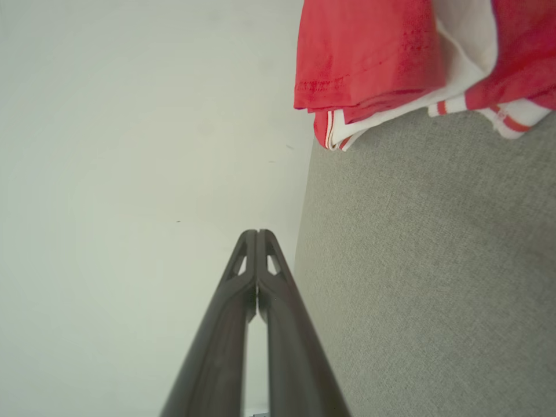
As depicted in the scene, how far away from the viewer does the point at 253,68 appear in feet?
1.665

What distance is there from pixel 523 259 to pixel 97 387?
3.452 ft

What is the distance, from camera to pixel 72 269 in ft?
2.034

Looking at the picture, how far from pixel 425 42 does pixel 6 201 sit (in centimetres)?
73.1

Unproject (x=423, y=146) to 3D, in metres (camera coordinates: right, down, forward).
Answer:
(0.087, -0.037, 0.173)

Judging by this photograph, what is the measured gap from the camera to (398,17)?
0.318ft

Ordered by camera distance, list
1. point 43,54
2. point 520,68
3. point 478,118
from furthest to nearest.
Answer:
point 43,54
point 478,118
point 520,68

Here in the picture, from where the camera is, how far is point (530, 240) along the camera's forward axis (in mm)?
116

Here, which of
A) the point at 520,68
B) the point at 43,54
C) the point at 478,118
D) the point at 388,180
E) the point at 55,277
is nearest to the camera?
the point at 520,68

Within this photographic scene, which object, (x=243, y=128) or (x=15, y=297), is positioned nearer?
(x=243, y=128)

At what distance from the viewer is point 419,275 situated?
0.177 metres

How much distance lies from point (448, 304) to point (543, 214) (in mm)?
67

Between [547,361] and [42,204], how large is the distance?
72.7 centimetres

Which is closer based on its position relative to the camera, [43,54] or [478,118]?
[478,118]

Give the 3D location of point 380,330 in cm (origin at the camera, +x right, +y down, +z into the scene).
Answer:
(7.7, 9.2, 21.6)

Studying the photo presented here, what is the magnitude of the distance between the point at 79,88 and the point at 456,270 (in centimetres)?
59.0

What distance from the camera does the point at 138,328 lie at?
732 mm

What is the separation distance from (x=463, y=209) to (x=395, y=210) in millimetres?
54

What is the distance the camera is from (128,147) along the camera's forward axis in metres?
0.531

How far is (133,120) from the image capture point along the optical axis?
0.511m

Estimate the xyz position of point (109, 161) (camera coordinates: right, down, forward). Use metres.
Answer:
(-0.326, -0.091, 0.534)

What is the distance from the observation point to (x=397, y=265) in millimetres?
196
